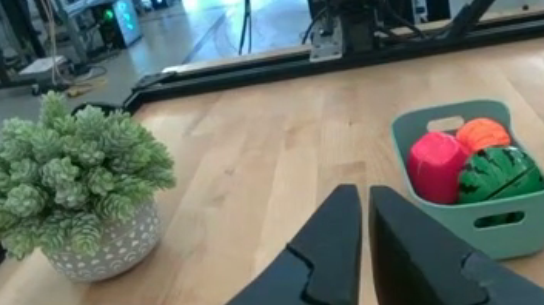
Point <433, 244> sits 7.6 centimetres from the camera.
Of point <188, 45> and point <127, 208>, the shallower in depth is point <127, 208>.
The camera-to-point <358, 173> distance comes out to 49.3 centimetres.
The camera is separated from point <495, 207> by 31.8 centimetres.
